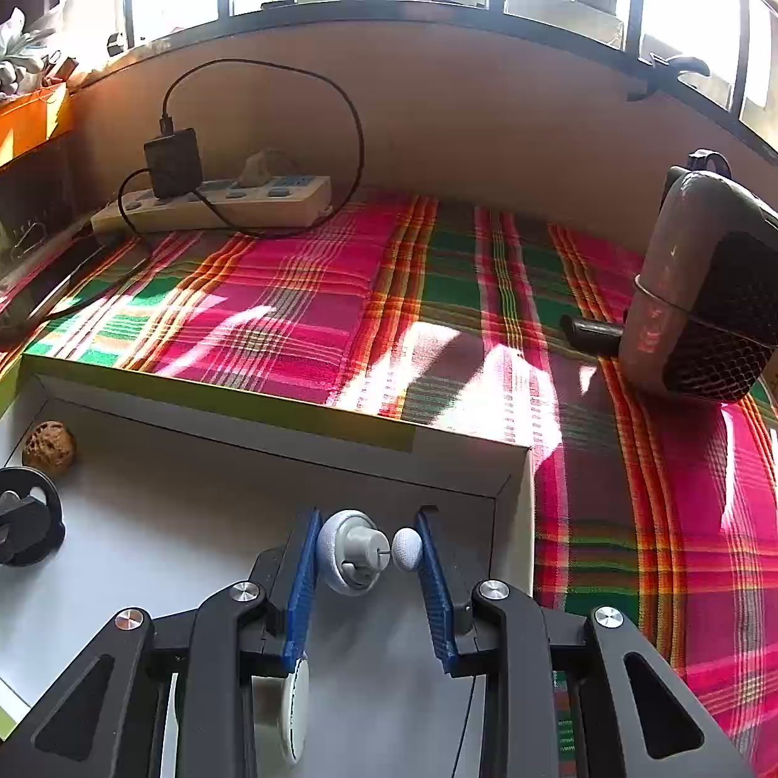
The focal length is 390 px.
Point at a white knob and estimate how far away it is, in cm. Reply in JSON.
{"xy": [406, 548], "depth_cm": 10.2}
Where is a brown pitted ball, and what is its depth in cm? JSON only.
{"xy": [51, 448], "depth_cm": 12.3}
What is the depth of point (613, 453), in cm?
15.6
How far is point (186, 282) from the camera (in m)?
0.230
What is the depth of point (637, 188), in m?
0.266
